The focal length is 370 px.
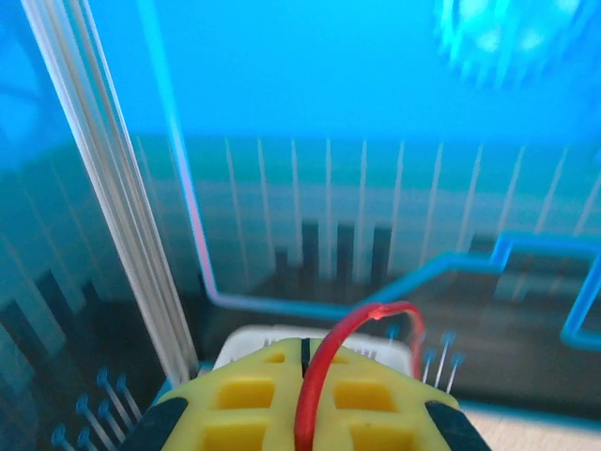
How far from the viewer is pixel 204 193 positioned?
445 millimetres

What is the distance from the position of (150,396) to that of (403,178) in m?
0.499

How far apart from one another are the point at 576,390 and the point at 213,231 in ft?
1.755

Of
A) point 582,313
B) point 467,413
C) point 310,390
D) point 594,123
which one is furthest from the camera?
point 467,413

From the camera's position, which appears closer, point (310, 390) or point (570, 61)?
point (310, 390)

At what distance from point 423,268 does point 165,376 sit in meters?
0.453

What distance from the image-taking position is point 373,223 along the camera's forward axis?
42.1cm

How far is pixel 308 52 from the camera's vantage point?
1.107 ft

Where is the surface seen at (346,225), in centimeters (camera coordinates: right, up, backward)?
(5.5, 0.0, -43.0)

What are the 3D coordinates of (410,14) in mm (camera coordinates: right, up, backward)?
(94, 178, -307)

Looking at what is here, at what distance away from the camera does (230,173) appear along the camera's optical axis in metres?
0.423

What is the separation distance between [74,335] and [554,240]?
539mm

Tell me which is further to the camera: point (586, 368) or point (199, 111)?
point (586, 368)

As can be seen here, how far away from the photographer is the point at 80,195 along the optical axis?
402 mm

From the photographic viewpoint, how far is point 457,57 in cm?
31.7

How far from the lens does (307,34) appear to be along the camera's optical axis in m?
0.330

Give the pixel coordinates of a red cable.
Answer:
(318, 377)

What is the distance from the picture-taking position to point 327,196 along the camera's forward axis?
1.362 ft
